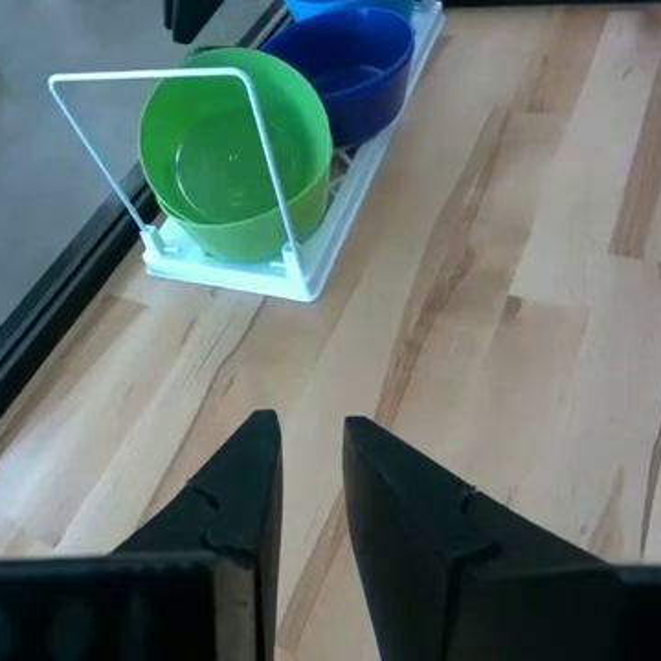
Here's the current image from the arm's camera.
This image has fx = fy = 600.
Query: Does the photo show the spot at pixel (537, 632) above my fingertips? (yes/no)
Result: no
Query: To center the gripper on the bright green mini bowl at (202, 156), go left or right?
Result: left
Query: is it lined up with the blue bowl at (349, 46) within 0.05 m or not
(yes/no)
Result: no
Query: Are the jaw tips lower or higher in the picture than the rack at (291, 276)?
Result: lower
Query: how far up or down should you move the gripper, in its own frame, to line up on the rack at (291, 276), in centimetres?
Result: down 3.7 cm
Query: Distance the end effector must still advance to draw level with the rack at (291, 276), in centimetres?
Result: 26.8 cm
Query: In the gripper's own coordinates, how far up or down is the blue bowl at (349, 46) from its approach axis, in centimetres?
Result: up 11.1 cm
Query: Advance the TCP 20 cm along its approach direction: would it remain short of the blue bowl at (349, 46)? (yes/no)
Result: yes
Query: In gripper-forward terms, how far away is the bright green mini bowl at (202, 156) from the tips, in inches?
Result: 12.2 in
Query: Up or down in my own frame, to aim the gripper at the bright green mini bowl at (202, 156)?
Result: up
